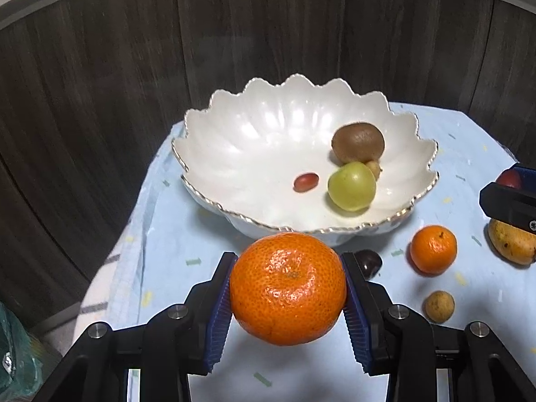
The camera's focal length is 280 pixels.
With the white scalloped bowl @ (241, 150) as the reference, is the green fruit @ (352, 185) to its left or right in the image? right
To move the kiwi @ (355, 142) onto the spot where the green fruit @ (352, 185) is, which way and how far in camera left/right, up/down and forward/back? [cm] 1.5 left, then 4.9 down, then 5.1 back
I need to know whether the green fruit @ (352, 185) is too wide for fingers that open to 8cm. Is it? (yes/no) No.
